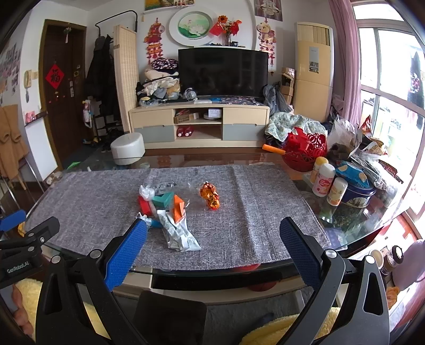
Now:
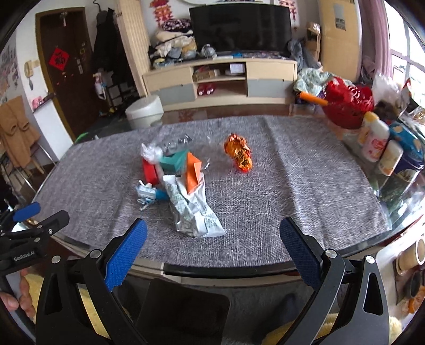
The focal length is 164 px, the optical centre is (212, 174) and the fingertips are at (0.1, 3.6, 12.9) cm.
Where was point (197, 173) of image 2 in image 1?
[181, 210]
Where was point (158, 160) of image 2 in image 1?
[151, 198]
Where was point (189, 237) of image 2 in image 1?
[176, 251]
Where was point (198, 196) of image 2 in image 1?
[182, 225]
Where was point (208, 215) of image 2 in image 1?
[189, 237]
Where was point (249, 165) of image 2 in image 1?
[217, 205]
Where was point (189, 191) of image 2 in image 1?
[176, 221]
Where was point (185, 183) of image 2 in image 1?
[172, 216]
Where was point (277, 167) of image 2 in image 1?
[238, 206]
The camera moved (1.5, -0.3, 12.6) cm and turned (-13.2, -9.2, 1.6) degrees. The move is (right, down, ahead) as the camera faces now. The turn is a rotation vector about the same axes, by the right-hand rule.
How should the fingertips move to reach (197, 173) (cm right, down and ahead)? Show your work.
Match in image 1: (181, 210)
Lens distortion: too large to triangulate
Depth by eye ≈ 26.6 cm
Right of the camera = (x - centre x) · depth / focal length = (197 - 212) · 26.6 / 164 = -2.4 cm
Down from the camera = (y - centre y) · depth / focal length = (173 - 174) · 26.6 / 164 = -0.2 cm
Offset = (right, down, depth) - fingertips = (-2.4, -0.2, 26.6) - (0.1, 3.6, 12.9) = (-2.5, -3.8, 13.7) cm
Is that point where the fingertips would close? no
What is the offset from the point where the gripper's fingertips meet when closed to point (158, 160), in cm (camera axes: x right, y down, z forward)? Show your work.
Match in image 1: (151, 198)
Lens distortion: too large to triangulate
Depth by eye ≈ 32.2 cm
Right of the camera ≈ -10.9 cm
Down from the camera ≈ -2.8 cm
Offset = (right, down, depth) - fingertips = (-10.9, -2.8, 32.2) - (0.1, 3.6, 12.9) = (-11.0, -6.4, 19.3) cm
Is that point where the fingertips would close? no
